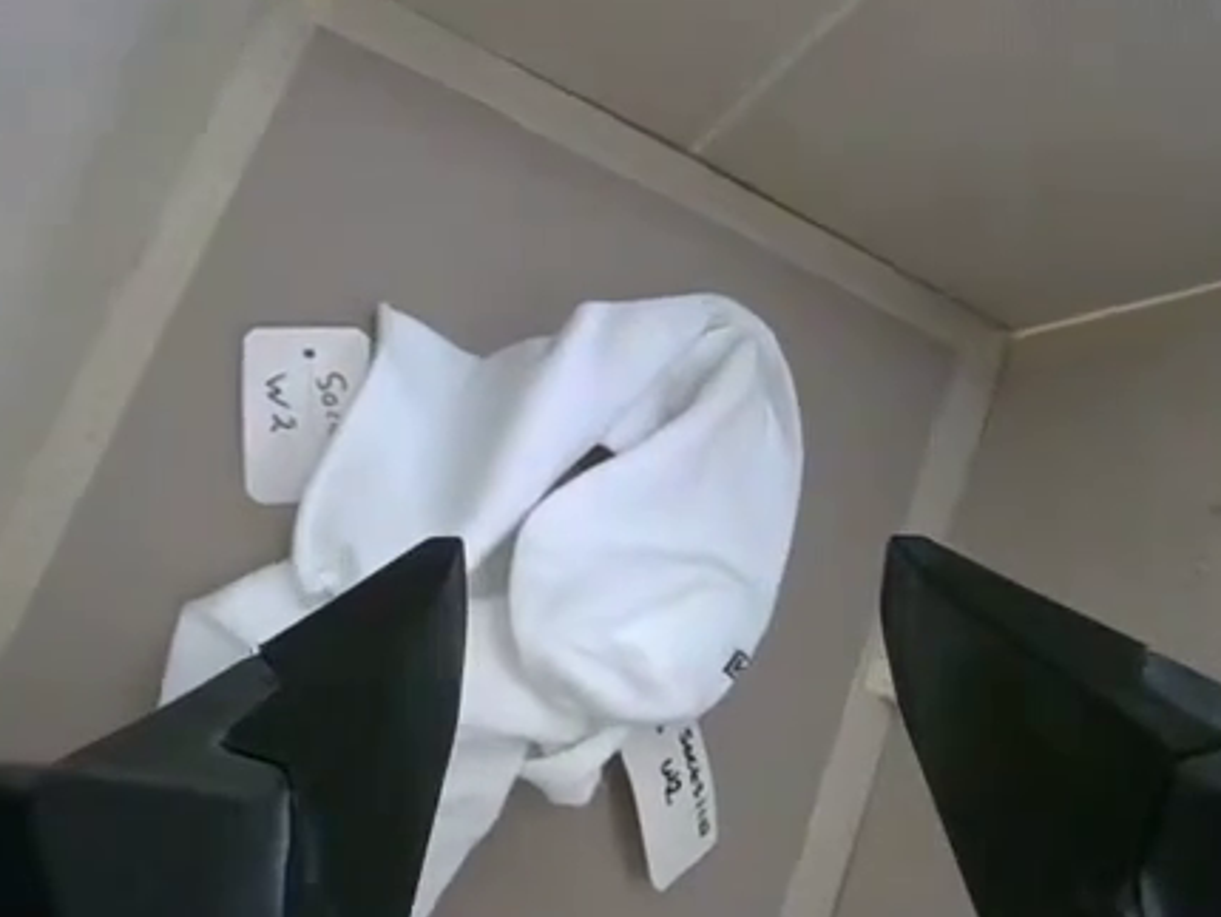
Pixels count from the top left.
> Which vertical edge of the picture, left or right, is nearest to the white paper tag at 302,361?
left
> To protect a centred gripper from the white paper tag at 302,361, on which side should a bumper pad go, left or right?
left
